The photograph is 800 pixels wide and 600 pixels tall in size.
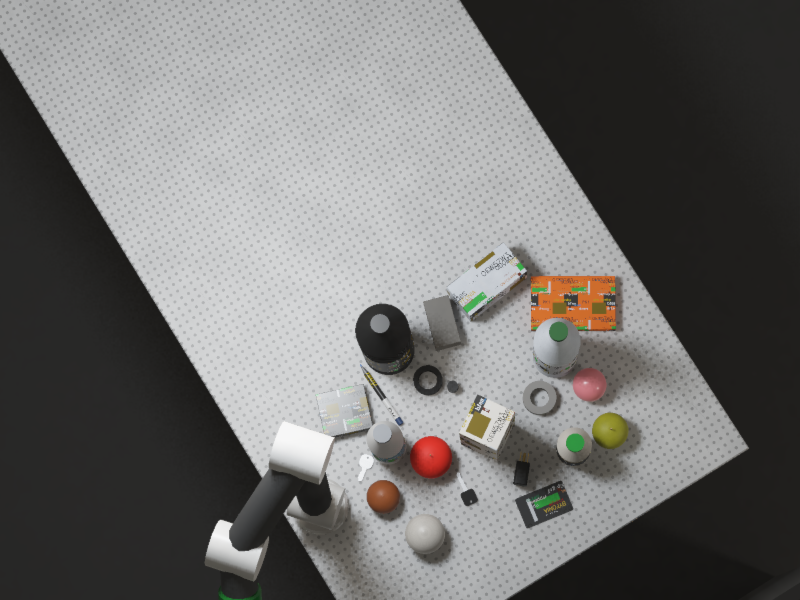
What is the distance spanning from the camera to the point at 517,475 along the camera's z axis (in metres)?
4.207

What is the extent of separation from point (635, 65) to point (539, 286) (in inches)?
40.49

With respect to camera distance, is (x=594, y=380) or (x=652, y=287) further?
(x=652, y=287)

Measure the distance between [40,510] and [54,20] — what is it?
3.737 feet

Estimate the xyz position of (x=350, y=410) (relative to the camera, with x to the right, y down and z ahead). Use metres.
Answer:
(-0.083, 0.186, 4.240)

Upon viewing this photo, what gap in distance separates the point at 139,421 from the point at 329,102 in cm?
102.3

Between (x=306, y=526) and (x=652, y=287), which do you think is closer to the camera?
(x=306, y=526)

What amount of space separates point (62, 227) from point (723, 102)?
1.374 m

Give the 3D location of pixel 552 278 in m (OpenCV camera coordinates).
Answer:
(0.258, -0.036, 4.269)

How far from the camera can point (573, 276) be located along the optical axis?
426.8 cm

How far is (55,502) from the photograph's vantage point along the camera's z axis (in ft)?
16.630

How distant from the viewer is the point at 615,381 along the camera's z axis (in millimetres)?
4260

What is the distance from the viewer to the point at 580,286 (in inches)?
167.92

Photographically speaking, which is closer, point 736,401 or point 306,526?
point 306,526

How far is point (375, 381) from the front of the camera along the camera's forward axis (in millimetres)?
4269

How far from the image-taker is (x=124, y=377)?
5102 mm

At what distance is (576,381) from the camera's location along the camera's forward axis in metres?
4.216
